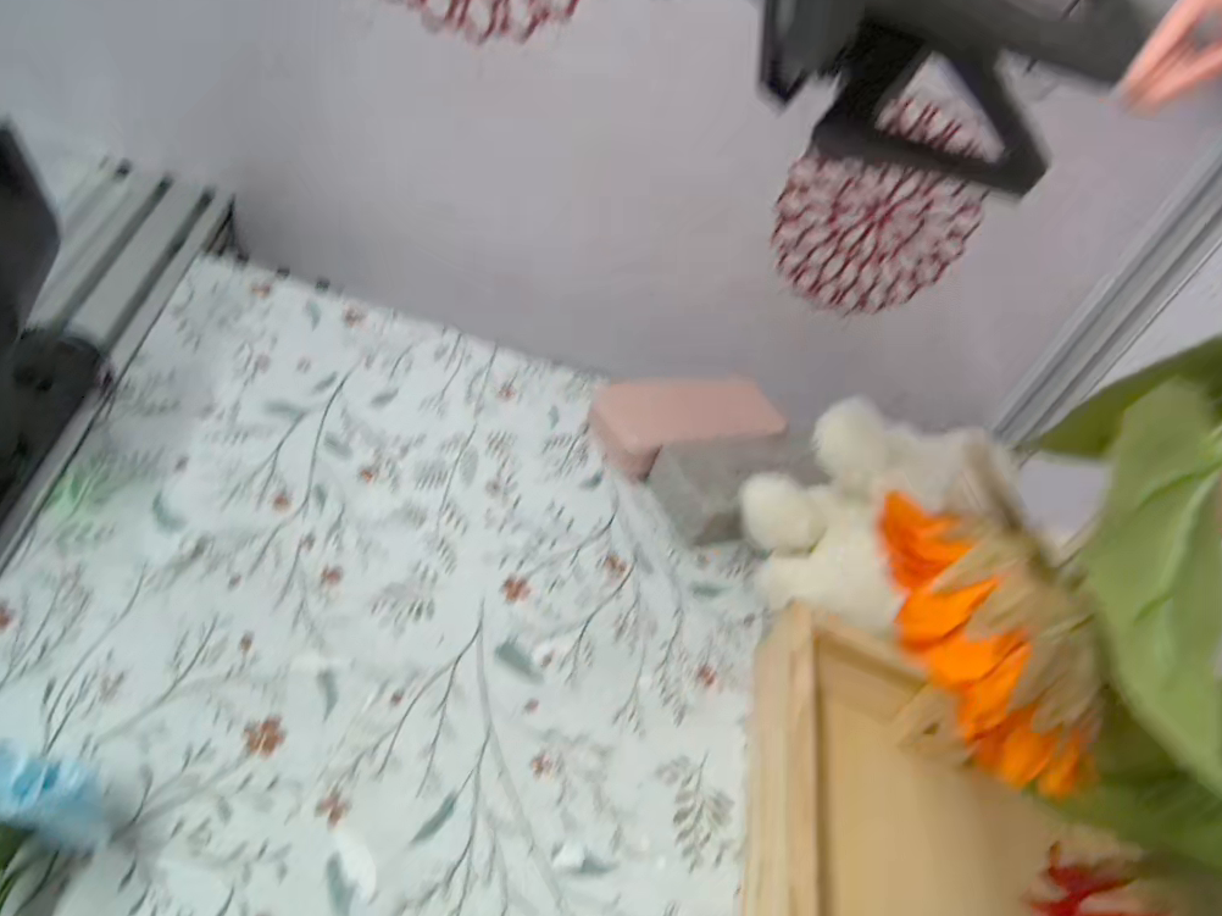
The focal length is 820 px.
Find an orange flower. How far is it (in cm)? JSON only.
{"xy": [996, 629], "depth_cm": 20.5}
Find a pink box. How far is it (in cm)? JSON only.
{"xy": [648, 416], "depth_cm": 61.3}
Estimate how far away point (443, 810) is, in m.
0.39
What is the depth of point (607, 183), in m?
0.65
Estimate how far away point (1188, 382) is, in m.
0.21
